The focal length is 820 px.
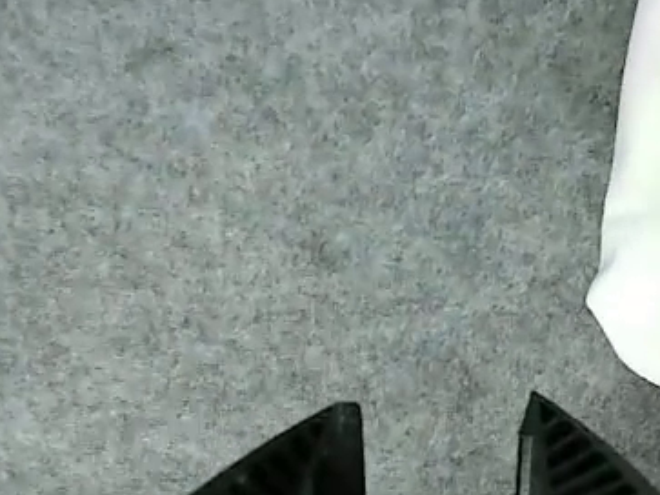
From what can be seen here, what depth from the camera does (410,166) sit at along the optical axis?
193 mm

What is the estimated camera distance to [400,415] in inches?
8.45

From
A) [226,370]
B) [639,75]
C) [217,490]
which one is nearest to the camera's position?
[217,490]

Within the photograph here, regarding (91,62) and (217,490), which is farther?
(91,62)

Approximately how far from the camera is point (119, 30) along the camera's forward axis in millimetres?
188

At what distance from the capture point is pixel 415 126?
0.19 m

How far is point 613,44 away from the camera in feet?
0.59

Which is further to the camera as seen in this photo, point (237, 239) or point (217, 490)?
point (237, 239)

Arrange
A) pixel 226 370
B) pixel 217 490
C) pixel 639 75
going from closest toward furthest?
pixel 217 490
pixel 639 75
pixel 226 370

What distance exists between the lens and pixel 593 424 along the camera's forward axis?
0.692ft

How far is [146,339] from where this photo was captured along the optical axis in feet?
0.70

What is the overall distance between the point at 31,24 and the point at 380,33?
7.6cm

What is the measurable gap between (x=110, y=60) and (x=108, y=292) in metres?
0.06

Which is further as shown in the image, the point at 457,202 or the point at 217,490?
the point at 457,202

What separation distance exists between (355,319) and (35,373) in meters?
0.08

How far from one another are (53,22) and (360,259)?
0.09m

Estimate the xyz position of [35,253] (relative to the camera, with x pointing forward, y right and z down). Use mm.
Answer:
(207, -71, 2)

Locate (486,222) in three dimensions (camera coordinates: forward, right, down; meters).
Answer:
(0.196, 0.037, -0.006)

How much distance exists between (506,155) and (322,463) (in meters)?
0.10

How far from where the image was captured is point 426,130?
19.0 cm

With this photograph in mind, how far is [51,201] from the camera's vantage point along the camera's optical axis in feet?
0.66

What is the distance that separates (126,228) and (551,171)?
4.01 inches

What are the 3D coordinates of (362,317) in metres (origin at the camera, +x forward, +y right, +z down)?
(0.206, 0.008, 0.018)
